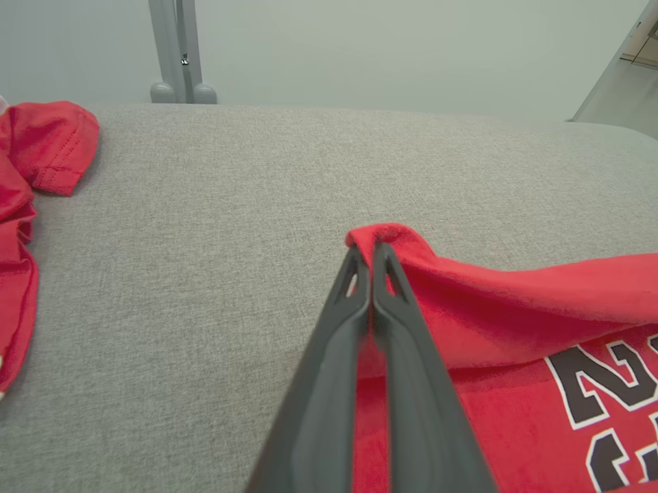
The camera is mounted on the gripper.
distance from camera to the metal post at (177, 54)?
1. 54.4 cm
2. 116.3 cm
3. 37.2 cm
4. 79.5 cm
1. 54.4 cm
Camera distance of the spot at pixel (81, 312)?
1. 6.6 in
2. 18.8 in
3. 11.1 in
1. 6.6 in
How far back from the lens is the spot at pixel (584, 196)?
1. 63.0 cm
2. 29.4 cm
2. 29.4 cm
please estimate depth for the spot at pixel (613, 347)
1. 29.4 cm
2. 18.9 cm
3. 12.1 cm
2. 18.9 cm
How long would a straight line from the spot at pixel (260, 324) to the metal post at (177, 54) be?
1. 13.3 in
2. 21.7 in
2. 21.7 in
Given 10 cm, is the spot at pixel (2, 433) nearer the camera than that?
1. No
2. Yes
1. No
